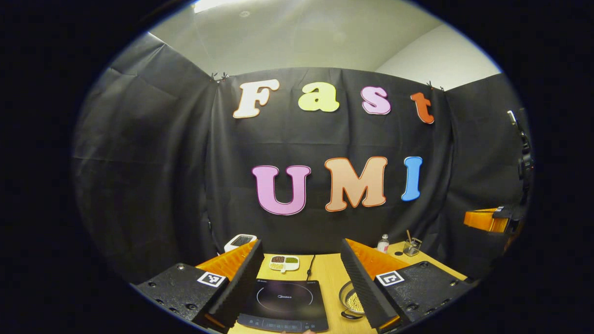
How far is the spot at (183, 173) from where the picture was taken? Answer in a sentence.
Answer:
It's roughly 66.0 cm from the lens.
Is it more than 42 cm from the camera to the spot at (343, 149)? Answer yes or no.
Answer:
Yes.
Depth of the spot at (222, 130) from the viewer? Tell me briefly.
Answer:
Approximately 81.5 cm.
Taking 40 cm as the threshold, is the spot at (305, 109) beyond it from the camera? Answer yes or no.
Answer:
Yes.
